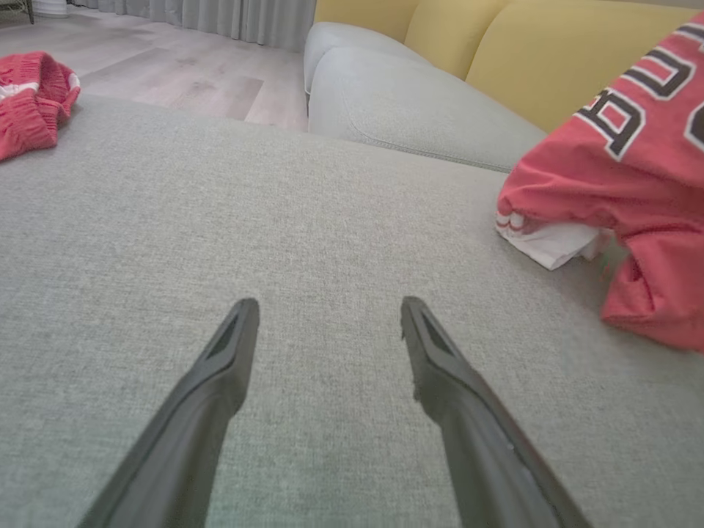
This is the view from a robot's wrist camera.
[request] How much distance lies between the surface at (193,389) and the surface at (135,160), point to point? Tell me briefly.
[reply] Close to 23.6 centimetres.
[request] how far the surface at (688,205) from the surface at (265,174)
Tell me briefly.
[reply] roughly 26.3 centimetres
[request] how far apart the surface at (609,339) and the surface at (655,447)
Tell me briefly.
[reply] My estimate is 6.5 centimetres.
